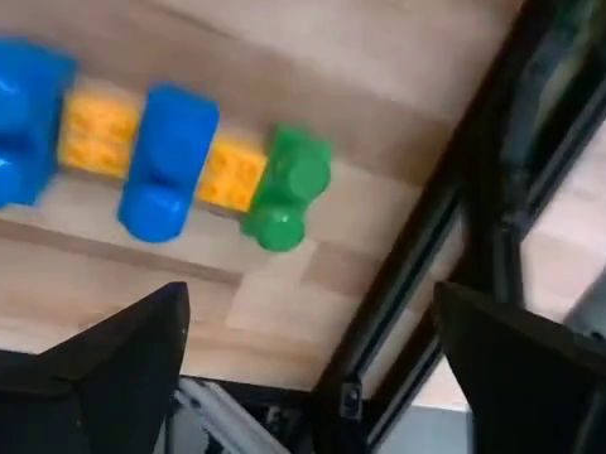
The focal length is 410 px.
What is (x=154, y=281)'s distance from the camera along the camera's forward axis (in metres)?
0.255

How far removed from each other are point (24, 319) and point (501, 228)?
0.283m

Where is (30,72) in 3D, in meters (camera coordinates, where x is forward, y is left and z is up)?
(0.147, 0.103, 0.059)

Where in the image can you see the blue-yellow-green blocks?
(130,159)

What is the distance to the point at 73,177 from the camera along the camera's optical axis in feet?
0.692

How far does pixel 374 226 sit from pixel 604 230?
0.192m

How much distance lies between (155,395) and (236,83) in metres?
0.166

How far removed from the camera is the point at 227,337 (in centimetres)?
29.3

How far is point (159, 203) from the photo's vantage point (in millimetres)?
170

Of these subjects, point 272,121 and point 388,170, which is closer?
point 272,121

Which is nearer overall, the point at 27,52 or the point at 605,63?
the point at 27,52

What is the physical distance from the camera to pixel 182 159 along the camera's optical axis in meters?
0.167

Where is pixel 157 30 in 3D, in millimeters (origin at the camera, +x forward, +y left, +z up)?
(188, 69, 93)

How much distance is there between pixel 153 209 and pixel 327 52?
0.120 meters

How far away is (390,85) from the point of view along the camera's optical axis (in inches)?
9.02

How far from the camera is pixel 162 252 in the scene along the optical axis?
0.246 meters

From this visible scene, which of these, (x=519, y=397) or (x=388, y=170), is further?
(x=388, y=170)

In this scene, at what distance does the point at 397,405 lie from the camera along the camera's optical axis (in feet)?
1.065
